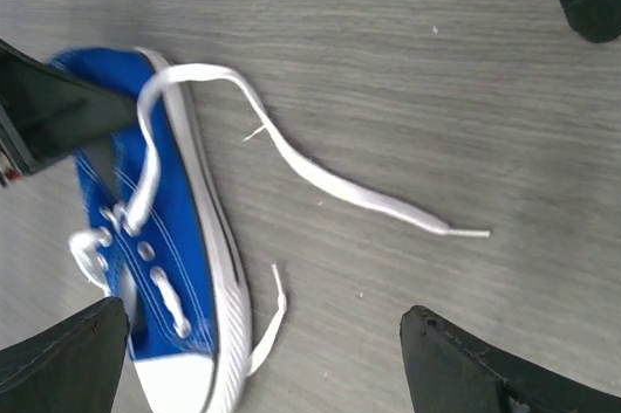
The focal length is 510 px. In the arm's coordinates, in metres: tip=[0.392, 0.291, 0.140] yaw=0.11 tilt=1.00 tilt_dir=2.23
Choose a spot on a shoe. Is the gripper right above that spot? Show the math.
Shoe: at (154, 250)
Where the gripper would land: (428, 272)
Gap right in the picture: about -0.157 m
Gap up in the picture: about 0.005 m
Picture right, in the arm's axes = (cos(yaw), sin(yaw)) = (cos(0.11), sin(0.11)) = (0.994, 0.110)
Picture up, in the arm's axes = (-sin(yaw), cos(yaw)) = (-0.110, 0.994)
Move = gap right * picture right + gap up * picture up = -0.157 * (0.994, 0.110) + 0.005 * (-0.110, 0.994) = (-0.157, -0.012) m
Goal = tip + move = (0.392, 0.291) + (-0.157, -0.012) = (0.235, 0.279) m
Distance to move = sqrt((-0.157)^2 + (-0.012)^2) = 0.157 m
Lined up (within 0.02 m)? 0.157 >= 0.02, so no
